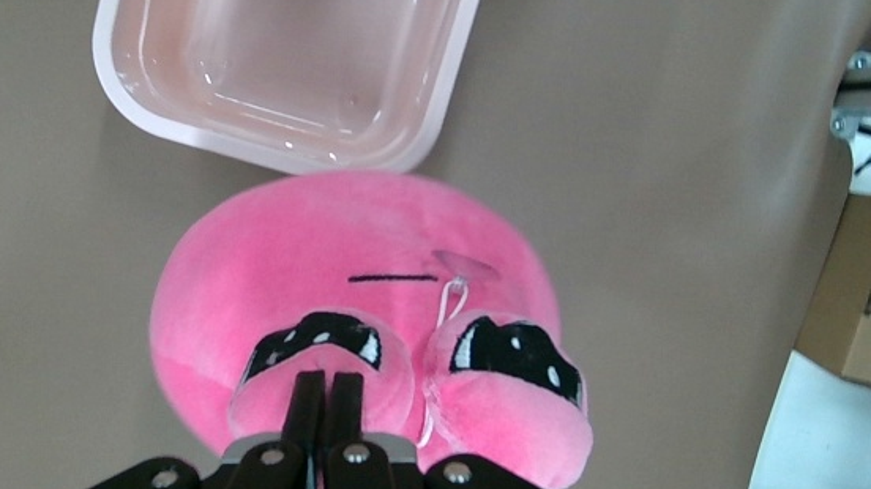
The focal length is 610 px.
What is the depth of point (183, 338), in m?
0.21
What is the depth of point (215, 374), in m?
0.20
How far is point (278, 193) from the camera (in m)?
0.23
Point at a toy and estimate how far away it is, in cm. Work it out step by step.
Position in the image: (385, 276)
Edge pixels: (156, 295), (558, 341)
Span in pixels = √((558 − 156)² + (341 − 295)²) = 405 px
Physical span ≈ 14.1 cm
Distance = focal length × physical span ÷ span in pixels = 610 × 14.1 ÷ 405 = 21.2 cm
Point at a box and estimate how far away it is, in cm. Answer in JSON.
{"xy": [833, 338], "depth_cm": 55.9}
